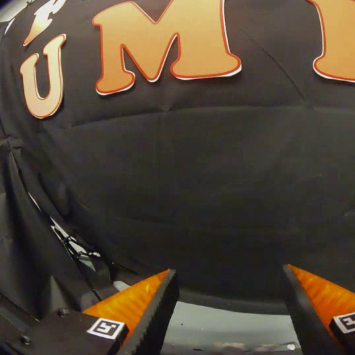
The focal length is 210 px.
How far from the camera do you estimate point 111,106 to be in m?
0.53

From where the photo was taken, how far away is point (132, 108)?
51.6 cm

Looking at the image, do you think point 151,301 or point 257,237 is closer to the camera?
point 151,301

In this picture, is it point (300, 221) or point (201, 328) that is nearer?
point (300, 221)

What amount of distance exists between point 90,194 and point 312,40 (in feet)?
2.87

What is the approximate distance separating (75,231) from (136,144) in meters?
0.73

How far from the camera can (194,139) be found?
0.50 metres

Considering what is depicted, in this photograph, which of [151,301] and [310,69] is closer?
[151,301]

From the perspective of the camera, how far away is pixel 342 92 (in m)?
0.34

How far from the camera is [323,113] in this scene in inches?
14.71

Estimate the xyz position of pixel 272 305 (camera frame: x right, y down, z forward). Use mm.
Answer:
(383, 665, 710)

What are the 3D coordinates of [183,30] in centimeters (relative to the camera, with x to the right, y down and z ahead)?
(-1.4, -39.8, 38.8)

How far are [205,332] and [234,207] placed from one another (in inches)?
28.33

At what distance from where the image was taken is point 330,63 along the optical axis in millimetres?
314

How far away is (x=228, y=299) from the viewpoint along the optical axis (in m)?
0.81

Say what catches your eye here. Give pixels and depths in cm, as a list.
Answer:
- black cloth wall [222, 191]: 54.0 cm

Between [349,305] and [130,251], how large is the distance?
90.5 cm

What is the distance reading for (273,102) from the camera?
0.41 meters
